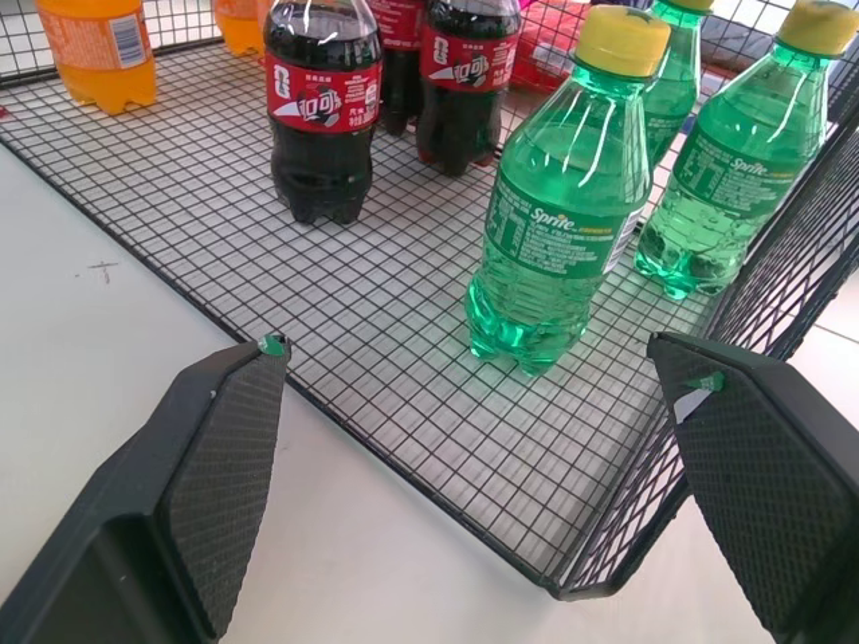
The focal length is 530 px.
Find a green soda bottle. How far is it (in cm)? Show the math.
Pixel: (571, 188)
Endpoints: (500, 165), (638, 211)
Size in pixels = √((638 − 500)² + (211 − 165)²) = 145 px
True size ≈ 5.8 cm
Distance = focal length × true size ÷ size in pixels = 530 × 5.8 ÷ 145 = 21.2 cm
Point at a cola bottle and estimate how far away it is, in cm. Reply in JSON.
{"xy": [320, 101], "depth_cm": 27.3}
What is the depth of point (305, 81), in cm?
26.6
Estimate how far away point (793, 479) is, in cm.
6.3
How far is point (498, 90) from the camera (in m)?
0.354
